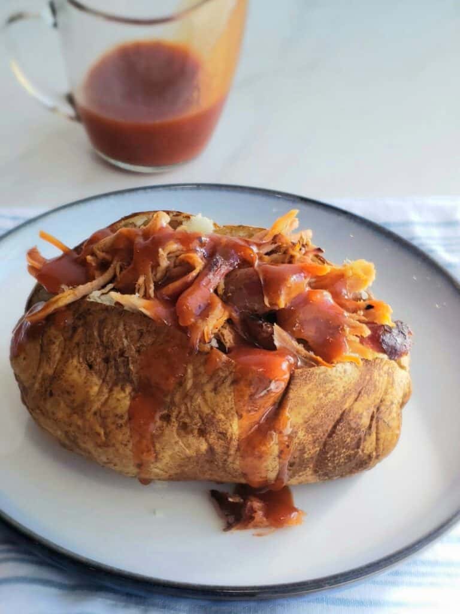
how far behind the split baked potato located at (210, 352), depth-wise, is the red sauce located at (148, 104)?
roughly 16.1 centimeters

Of the two, the spot at pixel (352, 155) and the spot at pixel (25, 454), which one is farther back?
the spot at pixel (352, 155)

The spot at pixel (3, 79) — depth?
roughly 69.1 centimeters

